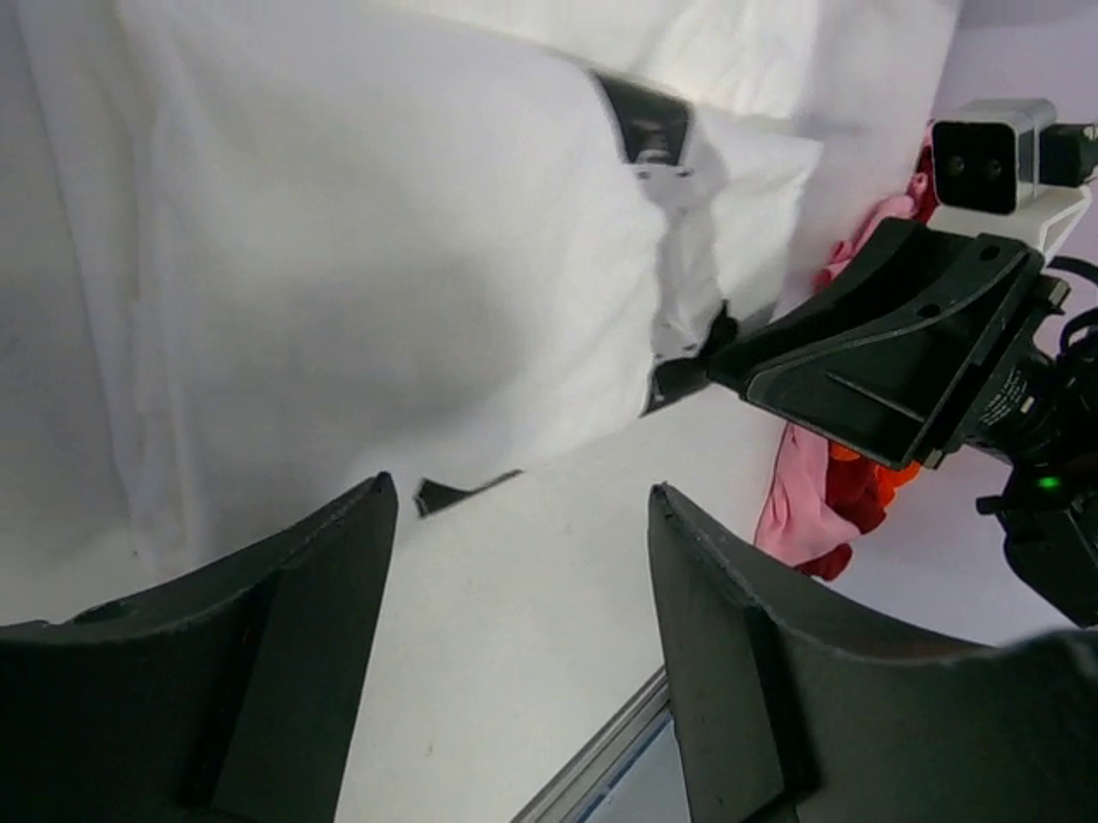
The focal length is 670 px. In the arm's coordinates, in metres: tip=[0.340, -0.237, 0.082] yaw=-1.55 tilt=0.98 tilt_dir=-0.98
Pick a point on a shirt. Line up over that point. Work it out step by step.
Shirt: pixel (378, 258)
Where the gripper would land: (418, 451)
Error right in the picture: about -0.012 m
Error up in the picture: about 0.050 m
Picture right, in the arm's axes = (cos(yaw), sin(yaw)) = (cos(-1.55), sin(-1.55)) = (0.021, -1.000)
Picture up, in the arm's axes = (-sin(yaw), cos(yaw)) = (1.000, 0.021)
Move = error right * picture right + error up * picture up = -0.012 * (0.021, -1.000) + 0.050 * (1.000, 0.021) = (0.050, 0.013) m
Target = tip + move = (0.340, -0.237) + (0.050, 0.013) = (0.390, -0.224) m
Distance to move = sqrt(0.050^2 + 0.013^2) = 0.052 m
Lined up before moving (within 0.02 m)? 0.052 >= 0.02, so no
